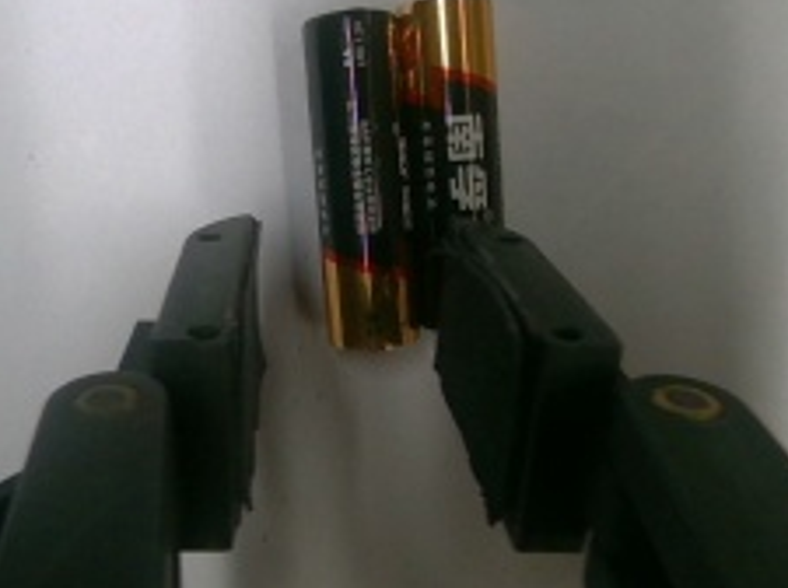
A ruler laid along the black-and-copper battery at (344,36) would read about 4.9 centimetres.
